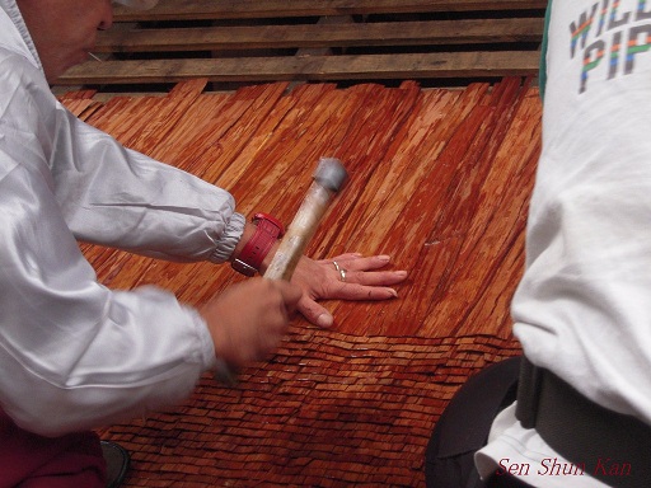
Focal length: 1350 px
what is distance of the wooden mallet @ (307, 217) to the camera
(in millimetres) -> 1809
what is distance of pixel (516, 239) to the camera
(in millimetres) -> 2182
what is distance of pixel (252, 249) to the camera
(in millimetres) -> 2100
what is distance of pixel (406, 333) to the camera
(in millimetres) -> 2063
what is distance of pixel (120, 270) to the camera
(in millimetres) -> 2361
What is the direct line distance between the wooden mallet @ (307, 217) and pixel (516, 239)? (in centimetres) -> 50.1
